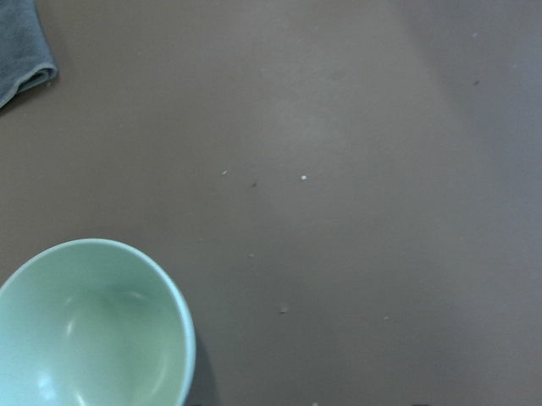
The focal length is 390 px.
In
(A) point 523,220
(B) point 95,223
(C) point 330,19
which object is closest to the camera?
(A) point 523,220

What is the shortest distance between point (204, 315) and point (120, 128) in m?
0.172

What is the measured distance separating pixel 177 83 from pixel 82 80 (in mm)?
91

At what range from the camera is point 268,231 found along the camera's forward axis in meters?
0.284

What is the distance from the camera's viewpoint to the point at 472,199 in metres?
0.268

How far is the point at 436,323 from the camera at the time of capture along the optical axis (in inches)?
9.80

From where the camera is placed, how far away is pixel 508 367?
0.236 m

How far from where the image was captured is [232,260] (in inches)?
11.07

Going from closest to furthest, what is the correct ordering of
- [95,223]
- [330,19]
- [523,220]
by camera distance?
[523,220] < [95,223] < [330,19]

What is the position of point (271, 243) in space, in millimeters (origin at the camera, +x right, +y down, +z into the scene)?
(0, 30, 281)

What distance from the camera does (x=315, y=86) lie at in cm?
31.3

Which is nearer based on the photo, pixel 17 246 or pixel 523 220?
pixel 523 220

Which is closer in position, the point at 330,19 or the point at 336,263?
the point at 336,263

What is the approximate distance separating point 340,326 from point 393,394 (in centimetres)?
5.1

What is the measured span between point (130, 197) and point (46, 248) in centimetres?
7.7

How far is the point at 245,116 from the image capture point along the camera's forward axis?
314 mm

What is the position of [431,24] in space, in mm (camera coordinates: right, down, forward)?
(128, -142, 314)

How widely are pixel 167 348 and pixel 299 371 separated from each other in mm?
91

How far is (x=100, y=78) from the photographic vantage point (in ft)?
1.140

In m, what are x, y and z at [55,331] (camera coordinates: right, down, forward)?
(-0.152, 0.092, 0.274)

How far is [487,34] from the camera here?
0.304 metres

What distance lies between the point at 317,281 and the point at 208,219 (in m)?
0.092

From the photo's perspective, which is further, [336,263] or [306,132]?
[306,132]
